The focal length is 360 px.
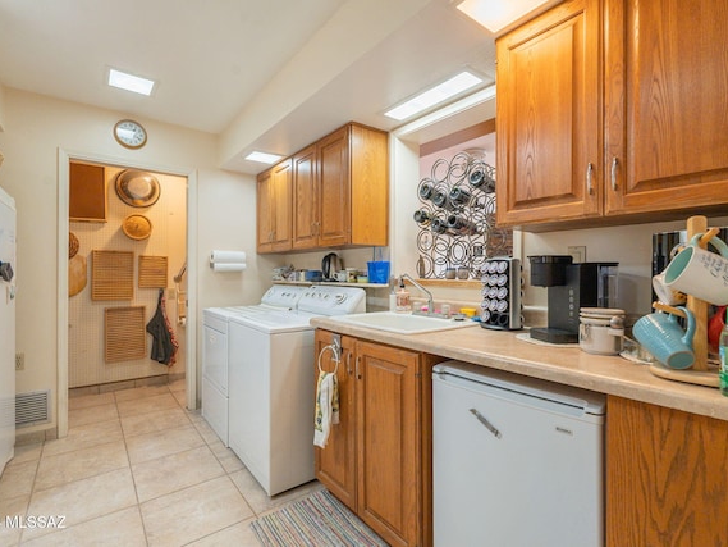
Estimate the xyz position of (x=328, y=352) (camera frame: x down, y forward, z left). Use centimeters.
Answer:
(41, 186, 19)

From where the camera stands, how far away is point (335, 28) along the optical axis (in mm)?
1829

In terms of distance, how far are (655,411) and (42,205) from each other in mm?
3673

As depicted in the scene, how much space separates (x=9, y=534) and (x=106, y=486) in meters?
0.42

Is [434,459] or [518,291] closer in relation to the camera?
[434,459]

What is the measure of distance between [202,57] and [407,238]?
175 centimetres

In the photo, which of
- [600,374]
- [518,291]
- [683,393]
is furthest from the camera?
[518,291]

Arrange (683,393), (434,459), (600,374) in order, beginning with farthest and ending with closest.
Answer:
(434,459) → (600,374) → (683,393)

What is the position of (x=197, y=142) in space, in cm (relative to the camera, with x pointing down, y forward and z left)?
(-122, 332, 155)

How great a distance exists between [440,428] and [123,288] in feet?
12.4

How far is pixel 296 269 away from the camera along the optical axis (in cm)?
352

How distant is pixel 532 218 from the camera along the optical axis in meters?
1.41

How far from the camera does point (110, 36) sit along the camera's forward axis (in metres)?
2.05

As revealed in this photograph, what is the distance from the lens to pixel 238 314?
8.76 ft

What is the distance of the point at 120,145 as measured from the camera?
9.67 ft

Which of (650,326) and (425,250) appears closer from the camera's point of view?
(650,326)

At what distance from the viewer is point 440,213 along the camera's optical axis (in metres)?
2.44

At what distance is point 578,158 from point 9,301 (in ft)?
10.3

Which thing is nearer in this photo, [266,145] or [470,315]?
[470,315]

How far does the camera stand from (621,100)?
1.15 meters

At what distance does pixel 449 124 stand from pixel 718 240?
5.24ft

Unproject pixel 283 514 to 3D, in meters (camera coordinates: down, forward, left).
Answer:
(1.22, 1.80, 0.41)

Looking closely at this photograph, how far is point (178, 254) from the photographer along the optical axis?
4.14 m
